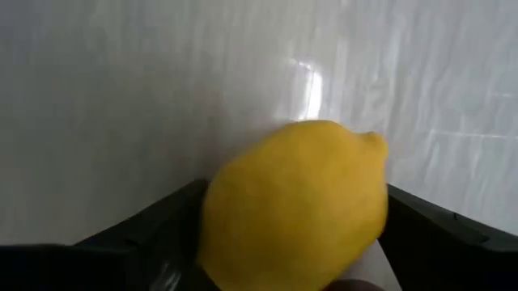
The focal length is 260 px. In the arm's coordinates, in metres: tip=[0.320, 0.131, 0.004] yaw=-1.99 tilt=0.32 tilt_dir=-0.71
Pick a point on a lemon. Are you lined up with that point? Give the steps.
Lemon: pixel (295, 205)
Spot straight below the gripper: (285, 191)
Offset right in the picture ≈ -0.006 m (as if seen from straight overhead; perspective puts the point's pixel right of the landing spot)
Offset up in the picture ≈ 0.005 m (as if seen from straight overhead; perspective puts the point's pixel below the landing spot)
Picture right, in the arm's axes = (cos(yaw), sin(yaw)) = (cos(-1.99), sin(-1.99)) = (-0.407, -0.913)
Picture up, in the arm's axes = (-sin(yaw), cos(yaw)) = (0.913, -0.407)
Move = offset right × picture right + offset up × picture up = -0.006 × (-0.407, -0.913) + 0.005 × (0.913, -0.407) = (0.007, 0.003) m
Target = tip + move = (0.320, 0.131) + (0.007, 0.003) = (0.327, 0.134) m
Length of the move = √(0.007² + 0.003²) = 0.008 m
Lined up (within 0.02 m)? 0.008 < 0.02, so yes
